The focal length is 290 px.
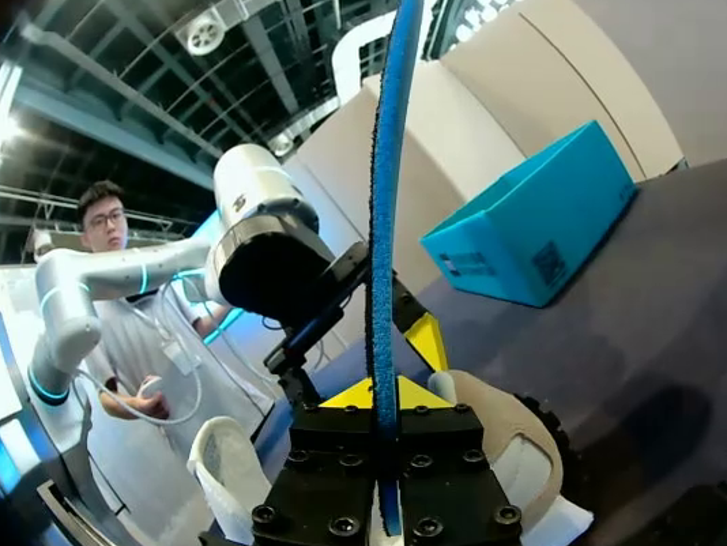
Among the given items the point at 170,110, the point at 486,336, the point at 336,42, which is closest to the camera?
the point at 486,336

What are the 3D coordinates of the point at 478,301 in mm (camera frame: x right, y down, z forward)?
(202, 51, 476)

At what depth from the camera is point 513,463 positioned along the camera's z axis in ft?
0.262

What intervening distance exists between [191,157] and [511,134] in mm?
5509

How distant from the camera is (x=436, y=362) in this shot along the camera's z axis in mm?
159

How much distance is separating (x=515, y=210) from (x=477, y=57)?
6.848 feet

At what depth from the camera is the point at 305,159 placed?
1.902 metres

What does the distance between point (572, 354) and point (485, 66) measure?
87.27 inches

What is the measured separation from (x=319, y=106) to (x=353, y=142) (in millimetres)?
4410

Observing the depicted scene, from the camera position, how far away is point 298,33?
3297 mm

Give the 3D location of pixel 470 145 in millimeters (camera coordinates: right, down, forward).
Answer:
(678, -833, 1633)

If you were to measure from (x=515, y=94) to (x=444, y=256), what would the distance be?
1.881 metres

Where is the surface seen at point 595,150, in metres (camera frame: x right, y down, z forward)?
(0.342, -0.186, 0.295)

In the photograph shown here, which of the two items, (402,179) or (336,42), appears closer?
(402,179)

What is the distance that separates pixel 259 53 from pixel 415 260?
4.147 metres

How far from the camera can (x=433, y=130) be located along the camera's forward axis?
1.579 m

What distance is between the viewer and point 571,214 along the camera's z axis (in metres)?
0.294

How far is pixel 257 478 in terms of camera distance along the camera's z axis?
121 mm

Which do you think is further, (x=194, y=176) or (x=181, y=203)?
(x=181, y=203)

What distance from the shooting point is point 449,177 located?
1553 mm

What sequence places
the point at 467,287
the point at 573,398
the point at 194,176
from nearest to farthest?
the point at 573,398 < the point at 467,287 < the point at 194,176

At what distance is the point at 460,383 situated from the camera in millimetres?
109

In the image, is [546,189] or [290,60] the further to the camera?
[290,60]
